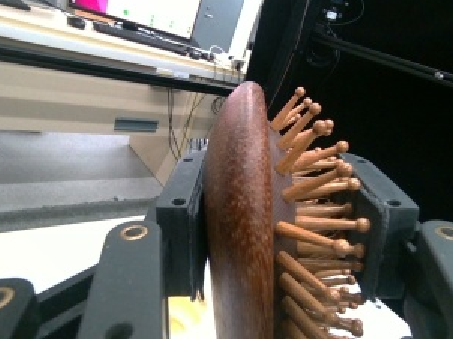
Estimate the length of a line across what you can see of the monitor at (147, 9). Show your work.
Physical size ≈ 58.7 cm
Endpoints: (80, 9), (198, 9)
Size in the image = 198 − 80 = 118 px
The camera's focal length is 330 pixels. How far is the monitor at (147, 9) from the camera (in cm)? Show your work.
Distance = focal length × physical size / size in the image = 330 × 58.7 / 118 = 164.2 cm
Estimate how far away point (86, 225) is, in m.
0.508
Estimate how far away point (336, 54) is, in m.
1.434
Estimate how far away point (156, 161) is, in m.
1.903
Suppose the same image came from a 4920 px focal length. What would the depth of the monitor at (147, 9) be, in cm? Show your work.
Distance = focal length × physical size / size in the image = 4920 × 58.7 / 118 = 2447.5 cm
